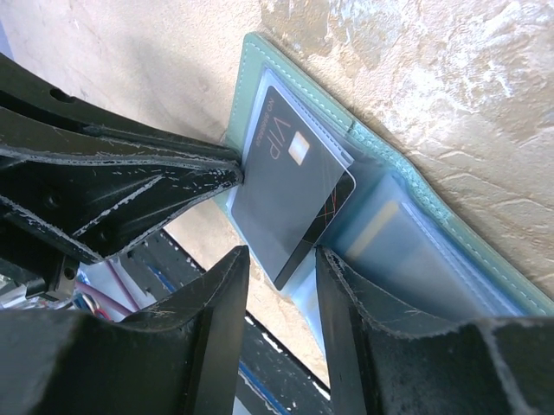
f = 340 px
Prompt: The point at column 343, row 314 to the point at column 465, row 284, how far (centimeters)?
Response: 4.4

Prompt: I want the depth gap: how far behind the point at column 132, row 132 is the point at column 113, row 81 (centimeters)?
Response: 11.0

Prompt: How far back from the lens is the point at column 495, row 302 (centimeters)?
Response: 9.8

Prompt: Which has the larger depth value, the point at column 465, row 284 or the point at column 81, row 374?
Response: point at column 465, row 284

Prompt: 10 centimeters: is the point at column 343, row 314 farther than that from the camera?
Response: no

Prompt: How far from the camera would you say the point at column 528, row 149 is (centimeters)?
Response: 8.6

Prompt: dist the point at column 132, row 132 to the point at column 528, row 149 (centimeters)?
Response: 14.1

